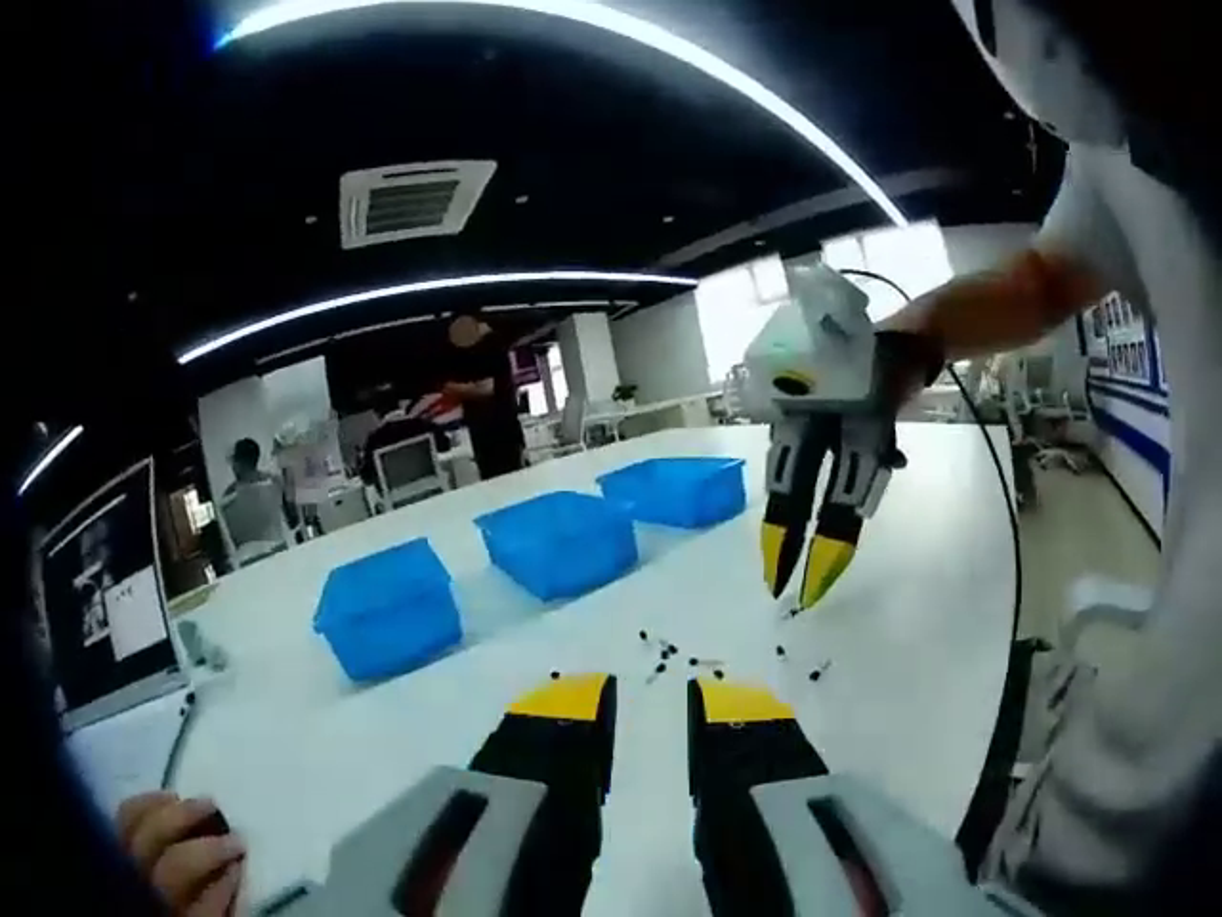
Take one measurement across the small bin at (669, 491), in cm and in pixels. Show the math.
Actual size ≈ 17.6 cm
Edge pixels: (604, 492), (743, 492)
Size in pixels = 743 − 604 = 139 px
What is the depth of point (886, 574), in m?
0.259
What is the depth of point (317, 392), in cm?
282.1
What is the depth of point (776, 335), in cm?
20.2
